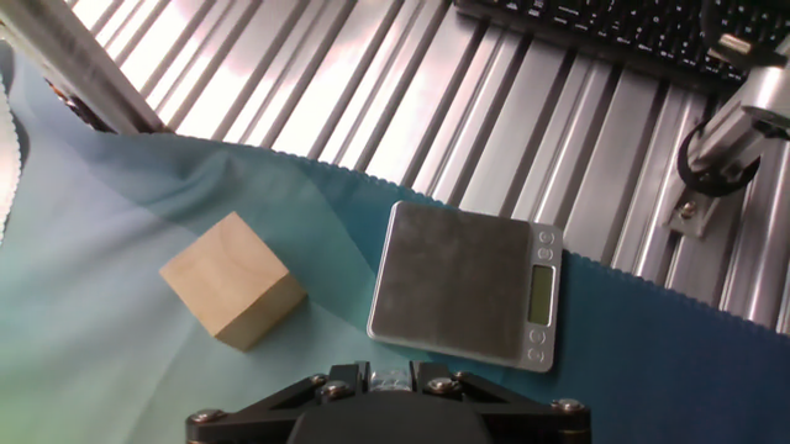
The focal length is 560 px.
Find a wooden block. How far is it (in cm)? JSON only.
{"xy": [232, 296], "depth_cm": 34.5}
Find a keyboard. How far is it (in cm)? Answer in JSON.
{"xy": [593, 30], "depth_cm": 45.7}
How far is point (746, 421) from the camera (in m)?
0.361
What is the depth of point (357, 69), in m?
0.479
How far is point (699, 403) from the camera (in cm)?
36.5
